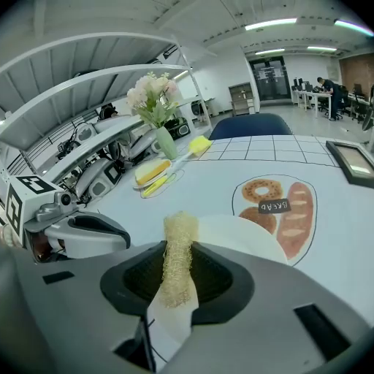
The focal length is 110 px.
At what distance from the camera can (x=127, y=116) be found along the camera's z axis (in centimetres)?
82.5

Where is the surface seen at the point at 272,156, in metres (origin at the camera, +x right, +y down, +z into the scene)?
(0.196, -0.069, 0.217)

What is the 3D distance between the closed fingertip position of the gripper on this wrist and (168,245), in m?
0.009

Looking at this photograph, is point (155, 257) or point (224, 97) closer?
point (155, 257)

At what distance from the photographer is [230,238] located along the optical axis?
124 mm

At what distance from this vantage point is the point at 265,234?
0.345ft

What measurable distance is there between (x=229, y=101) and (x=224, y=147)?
15.641 ft

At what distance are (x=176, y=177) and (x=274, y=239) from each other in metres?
0.250

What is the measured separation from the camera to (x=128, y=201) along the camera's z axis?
11.80 inches

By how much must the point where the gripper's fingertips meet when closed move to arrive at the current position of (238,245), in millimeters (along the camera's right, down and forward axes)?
(76, 13, 10)

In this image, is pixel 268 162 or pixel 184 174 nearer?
pixel 268 162

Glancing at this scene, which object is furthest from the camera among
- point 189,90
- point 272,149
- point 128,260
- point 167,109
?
point 189,90

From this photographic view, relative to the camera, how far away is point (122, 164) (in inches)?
40.83

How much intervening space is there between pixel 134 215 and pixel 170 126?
4.410 ft

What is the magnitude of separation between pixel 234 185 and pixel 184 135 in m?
1.364

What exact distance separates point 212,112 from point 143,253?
5229 mm

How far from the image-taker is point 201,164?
0.304 metres

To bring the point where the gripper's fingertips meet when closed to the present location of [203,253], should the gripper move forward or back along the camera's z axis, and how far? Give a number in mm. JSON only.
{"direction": "back", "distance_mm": 28}

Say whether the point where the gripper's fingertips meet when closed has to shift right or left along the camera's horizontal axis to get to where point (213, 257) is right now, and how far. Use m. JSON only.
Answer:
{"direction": "right", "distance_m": 0.034}

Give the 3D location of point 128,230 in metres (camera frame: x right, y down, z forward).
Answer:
(-0.123, 0.092, 0.205)

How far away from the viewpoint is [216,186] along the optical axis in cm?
21.4

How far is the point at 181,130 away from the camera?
1313mm

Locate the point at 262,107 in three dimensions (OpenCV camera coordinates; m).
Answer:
(3.283, -3.433, 3.694)

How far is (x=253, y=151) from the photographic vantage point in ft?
0.849

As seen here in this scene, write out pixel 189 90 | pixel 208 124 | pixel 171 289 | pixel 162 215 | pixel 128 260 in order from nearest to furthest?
1. pixel 128 260
2. pixel 171 289
3. pixel 162 215
4. pixel 208 124
5. pixel 189 90

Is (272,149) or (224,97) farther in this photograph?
(224,97)

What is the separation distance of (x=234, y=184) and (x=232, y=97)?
495.0 centimetres
